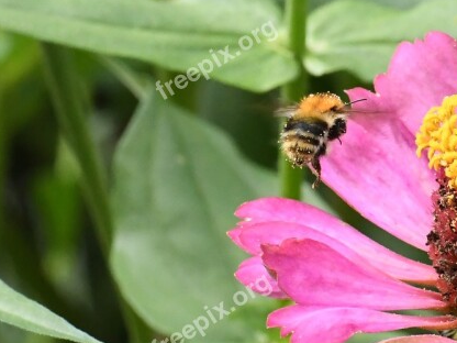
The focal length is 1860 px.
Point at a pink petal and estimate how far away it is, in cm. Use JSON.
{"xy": [390, 139], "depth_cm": 25.3}
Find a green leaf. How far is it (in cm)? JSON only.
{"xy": [456, 18], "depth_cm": 27.4}
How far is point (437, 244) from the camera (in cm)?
24.4
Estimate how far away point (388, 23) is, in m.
0.28
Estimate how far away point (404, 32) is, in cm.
27.4
